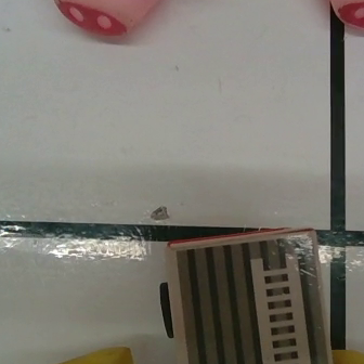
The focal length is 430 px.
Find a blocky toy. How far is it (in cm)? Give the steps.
Pixel: (249, 325)
Edges: (177, 358), (328, 338)
Size in pixels = sqrt((328 - 177)^2 + (358 - 338)^2) = 152 px
Physical size ≈ 2.5 cm
Distance from the camera = focal length * physical size / size in pixels = 430 * 2.5 / 152 = 7.1 cm
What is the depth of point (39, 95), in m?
0.109
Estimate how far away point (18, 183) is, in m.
0.107
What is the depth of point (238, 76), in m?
0.113
